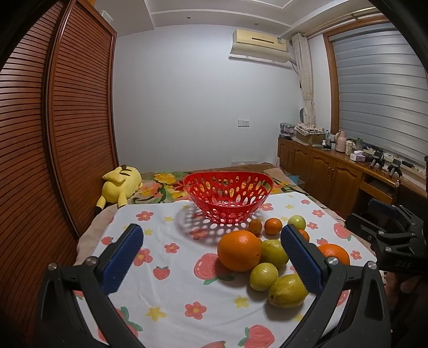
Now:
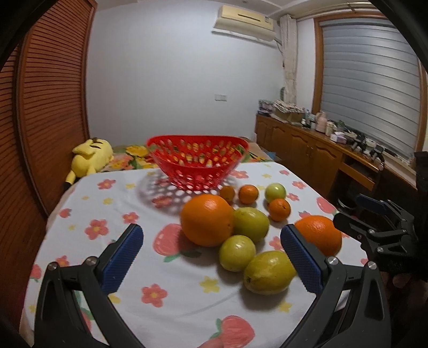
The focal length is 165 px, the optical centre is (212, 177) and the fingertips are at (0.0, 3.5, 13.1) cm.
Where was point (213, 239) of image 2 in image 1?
[244, 265]
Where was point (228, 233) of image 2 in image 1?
[257, 261]
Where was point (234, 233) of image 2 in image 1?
[261, 261]
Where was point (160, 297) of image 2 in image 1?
[200, 312]
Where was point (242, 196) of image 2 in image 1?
[268, 228]
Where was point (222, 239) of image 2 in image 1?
[251, 266]
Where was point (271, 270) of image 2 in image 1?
[290, 289]
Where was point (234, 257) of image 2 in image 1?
[261, 280]
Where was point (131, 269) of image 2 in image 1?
[176, 290]
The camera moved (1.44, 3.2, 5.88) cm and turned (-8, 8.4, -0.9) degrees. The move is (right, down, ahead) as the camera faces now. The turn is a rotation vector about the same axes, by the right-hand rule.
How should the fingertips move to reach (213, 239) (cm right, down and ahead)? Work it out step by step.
Same point in image 1: (244, 265)
Lens distortion: too large to triangulate
Depth ≈ 21.5 cm
Right of the camera ≈ 0.1 cm
Down from the camera ≈ 8.4 cm
From the fingertips = (right, down, depth) - fingertips = (0.1, 8.4, 21.5) - (0.0, 3.5, 13.1) = (0.1, 4.9, 8.4) cm
Between the fingers? no
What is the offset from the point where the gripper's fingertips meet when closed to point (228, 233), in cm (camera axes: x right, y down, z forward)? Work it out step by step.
Same point in image 1: (257, 261)
Lens distortion: too large to triangulate
Depth ≈ 22.5 cm
Right of the camera ≈ 2.3 cm
Down from the camera ≈ 8.0 cm
From the fingertips = (right, down, depth) - fingertips = (2.3, 8.0, 22.5) - (0.0, 3.5, 13.1) = (2.3, 4.5, 9.4) cm
Between the fingers? no
